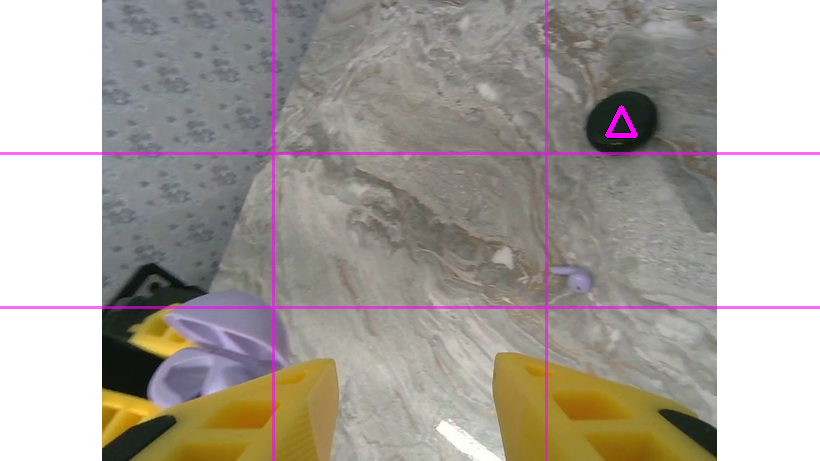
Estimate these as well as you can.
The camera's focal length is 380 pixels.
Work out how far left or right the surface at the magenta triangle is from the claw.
15.6 centimetres right
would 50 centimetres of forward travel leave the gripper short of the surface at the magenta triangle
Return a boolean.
False
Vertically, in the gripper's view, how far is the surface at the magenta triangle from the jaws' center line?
2.8 centimetres up
